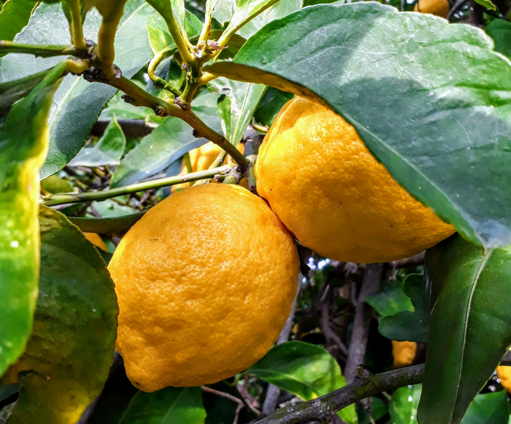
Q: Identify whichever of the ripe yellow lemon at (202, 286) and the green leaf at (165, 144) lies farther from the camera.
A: The green leaf.
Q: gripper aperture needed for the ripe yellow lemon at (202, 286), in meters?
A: ~0.062 m.
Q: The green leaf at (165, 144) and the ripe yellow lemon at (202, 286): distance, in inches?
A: ~5.8 in.
